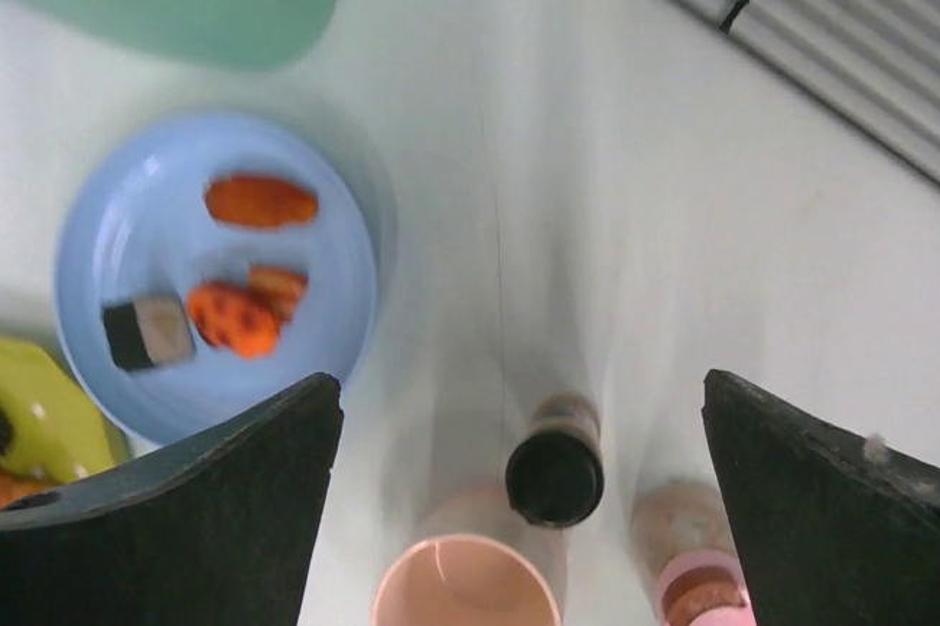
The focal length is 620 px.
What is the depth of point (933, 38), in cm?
32.5
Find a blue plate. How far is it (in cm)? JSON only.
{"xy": [146, 245], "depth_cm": 38.0}
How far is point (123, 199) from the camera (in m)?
0.373
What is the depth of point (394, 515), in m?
0.371
